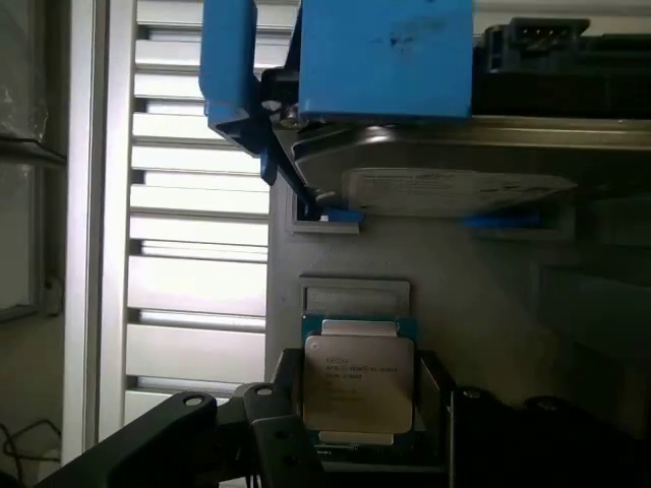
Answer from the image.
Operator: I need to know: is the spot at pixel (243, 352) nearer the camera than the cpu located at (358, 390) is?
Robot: No.
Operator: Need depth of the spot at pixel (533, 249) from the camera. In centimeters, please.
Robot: 20.8 cm.
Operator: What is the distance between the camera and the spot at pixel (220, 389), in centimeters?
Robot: 22.8 cm.
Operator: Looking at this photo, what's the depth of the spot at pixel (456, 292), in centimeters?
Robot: 21.1 cm.
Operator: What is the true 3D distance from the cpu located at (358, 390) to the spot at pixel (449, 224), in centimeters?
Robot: 10.9 cm.
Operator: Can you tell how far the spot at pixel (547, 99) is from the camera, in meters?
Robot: 0.064 m.
